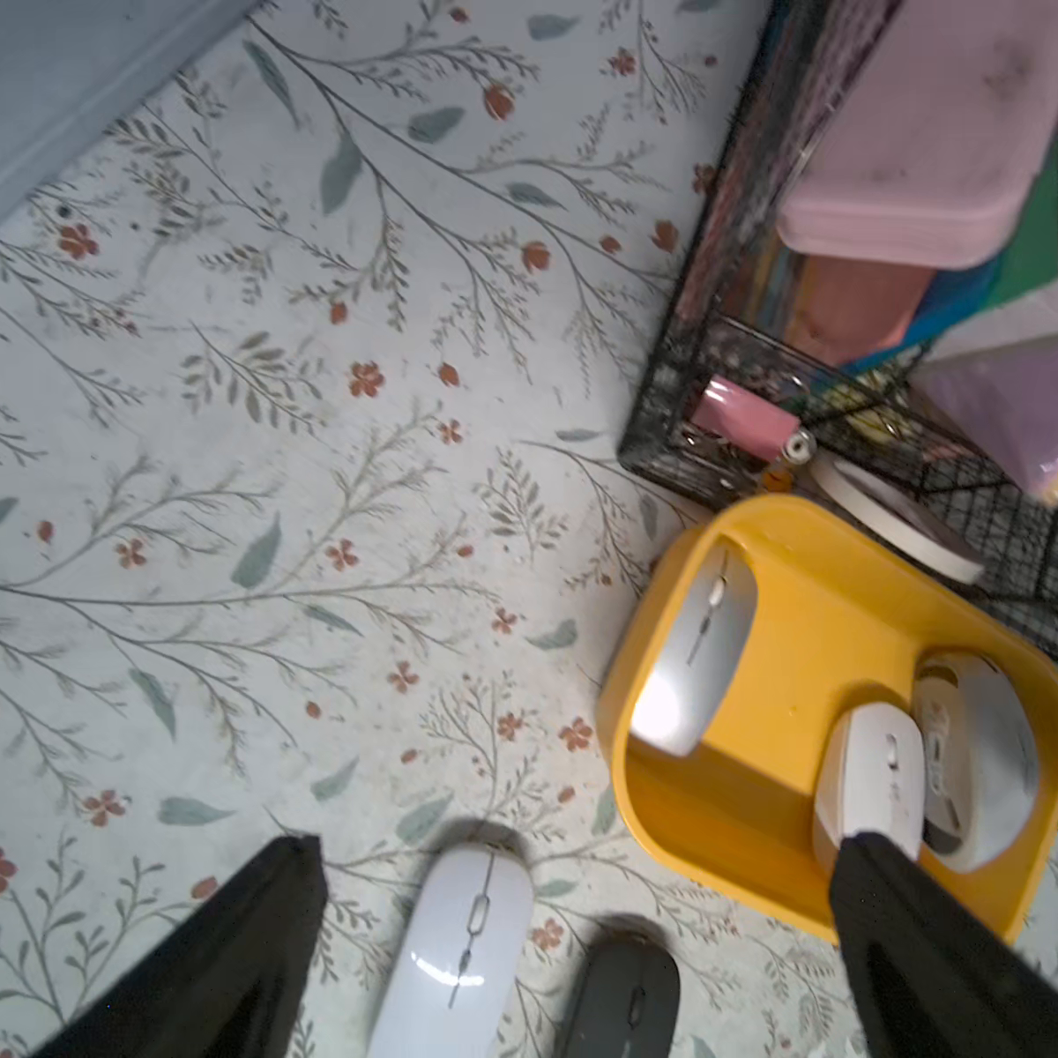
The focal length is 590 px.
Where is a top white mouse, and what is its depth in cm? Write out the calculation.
Pixel: (456, 967)
Opposite edges: (402, 943), (514, 979)
Size in pixels = √((514 - 402)² + (979 - 943)²) = 118 px
Real size ≈ 5.5 cm
Distance = focal length · real size / size in pixels = 590 · 5.5 / 118 = 27.5 cm
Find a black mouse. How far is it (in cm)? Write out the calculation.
Pixel: (632, 982)
Opposite edges: (579, 992), (677, 1010)
Size in pixels = √((677 - 579)² + (1010 - 992)²) = 100 px
Real size ≈ 5.2 cm
Distance = focal length · real size / size in pixels = 590 · 5.2 / 100 = 30.7 cm
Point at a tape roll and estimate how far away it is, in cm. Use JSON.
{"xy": [890, 526], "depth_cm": 26.6}
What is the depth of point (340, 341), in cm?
28.6
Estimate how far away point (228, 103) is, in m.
0.274
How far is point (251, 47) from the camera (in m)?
0.277
